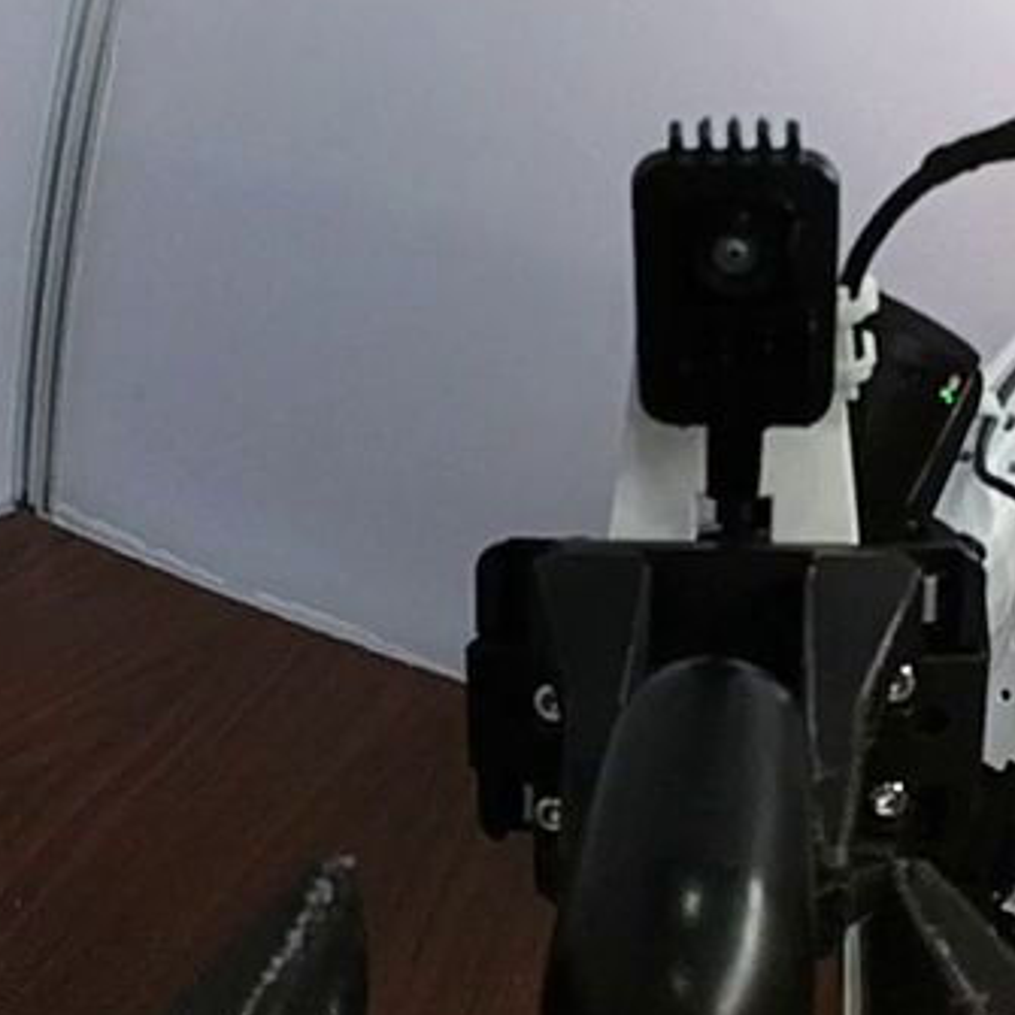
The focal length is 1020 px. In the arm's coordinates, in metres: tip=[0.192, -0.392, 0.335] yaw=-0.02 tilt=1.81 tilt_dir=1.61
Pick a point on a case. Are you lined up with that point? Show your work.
Case: pixel (710, 855)
Where the gripper would land if lowered straight down: (619, 914)
Error right in the picture ≈ 0.004 m
Error up in the picture ≈ -0.008 m (measured parallel to the ground, though from here the point appears above the landing spot)
Picture right, in the arm's axes = (cos(yaw), sin(yaw)) = (cos(-0.02), sin(-0.02)) = (1.000, -0.020)
Picture up, in the arm's axes = (-sin(yaw), cos(yaw)) = (0.020, 1.000)
Move = error right × picture right + error up × picture up = 0.004 × (1.000, -0.020) + (-0.008) × (0.020, 1.000) = (0.004, -0.008) m
Target = tip + move = (0.192, -0.392) + (0.004, -0.008) = (0.196, -0.400) m
Length of the move = √(0.004² + (-0.008)²) = 0.009 m
Lined up (within 0.02 m)? 0.009 < 0.02, so yes
